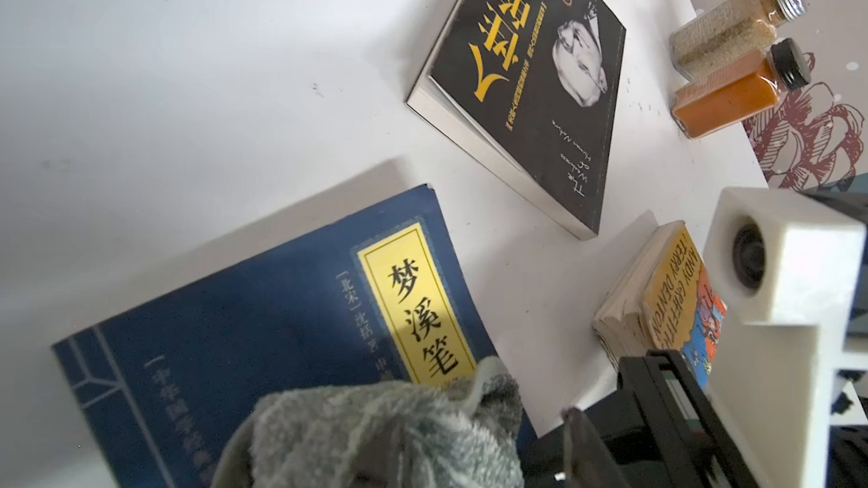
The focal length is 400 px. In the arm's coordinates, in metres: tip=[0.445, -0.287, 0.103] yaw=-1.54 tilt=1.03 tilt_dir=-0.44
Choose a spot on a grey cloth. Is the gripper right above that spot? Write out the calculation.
Grey cloth: at (447, 462)
Spot straight below the gripper: (457, 424)
Error right in the image ≈ -0.002 m
Error up in the image ≈ -0.008 m
Image right, in the arm's axes = (cos(yaw), sin(yaw)) = (cos(-1.54), sin(-1.54)) = (0.031, -1.000)
Image up, in the arm's axes = (-sin(yaw), cos(yaw)) = (1.000, 0.031)
Move = error right × image right + error up × image up = -0.002 × (0.031, -1.000) + (-0.008) × (1.000, 0.031) = (-0.008, 0.002) m
New position = tip + move = (0.445, -0.287) + (-0.008, 0.002) = (0.437, -0.285) m
Distance to move = √((-0.008)² + 0.002²) = 0.008 m
Lined up (within 0.02 m)? 0.008 < 0.02, so yes
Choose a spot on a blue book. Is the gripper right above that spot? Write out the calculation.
Blue book: at (349, 307)
Spot straight below the gripper: (457, 424)
Error right in the image ≈ -0.013 m
Error up in the image ≈ 0.035 m
Image right, in the arm's axes = (cos(yaw), sin(yaw)) = (cos(-1.54), sin(-1.54)) = (0.031, -1.000)
Image up, in the arm's axes = (-sin(yaw), cos(yaw)) = (1.000, 0.031)
Move = error right × image right + error up × image up = -0.013 × (0.031, -1.000) + 0.035 × (1.000, 0.031) = (0.035, 0.014) m
New position = tip + move = (0.445, -0.287) + (0.035, 0.014) = (0.480, -0.273) m
Distance to move = √(0.035² + 0.014²) = 0.038 m
Lined up (within 0.02 m)? 0.038 ≥ 0.02, so no
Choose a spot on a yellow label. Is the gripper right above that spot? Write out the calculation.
Yellow label: at (408, 290)
Spot straight below the gripper: (457, 424)
Error right in the image ≈ 0.011 m (measured in the arm's xy plane; from this camera angle, the point appears left of the landing spot)
Error up in the image ≈ 0.044 m
Image right, in the arm's axes = (cos(yaw), sin(yaw)) = (cos(-1.54), sin(-1.54)) = (0.031, -1.000)
Image up, in the arm's axes = (-sin(yaw), cos(yaw)) = (1.000, 0.031)
Move = error right × image right + error up × image up = 0.011 × (0.031, -1.000) + 0.044 × (1.000, 0.031) = (0.044, -0.010) m
New position = tip + move = (0.445, -0.287) + (0.044, -0.010) = (0.489, -0.297) m
Distance to move = √(0.044² + (-0.010)²) = 0.045 m
Lined up (within 0.02 m)? 0.045 ≥ 0.02, so no
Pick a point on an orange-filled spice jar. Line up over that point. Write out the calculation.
Orange-filled spice jar: at (742, 88)
Spot straight below the gripper: (457, 424)
Error right in the image ≈ 0.302 m
Error up in the image ≈ 0.241 m
Image right, in the arm's axes = (cos(yaw), sin(yaw)) = (cos(-1.54), sin(-1.54)) = (0.031, -1.000)
Image up, in the arm's axes = (-sin(yaw), cos(yaw)) = (1.000, 0.031)
Move = error right × image right + error up × image up = 0.302 × (0.031, -1.000) + 0.241 × (1.000, 0.031) = (0.250, -0.295) m
New position = tip + move = (0.445, -0.287) + (0.250, -0.295) = (0.695, -0.582) m
Distance to move = √(0.250² + (-0.295)²) = 0.387 m
Lined up already (within 0.02 m)? 0.387 ≥ 0.02, so no
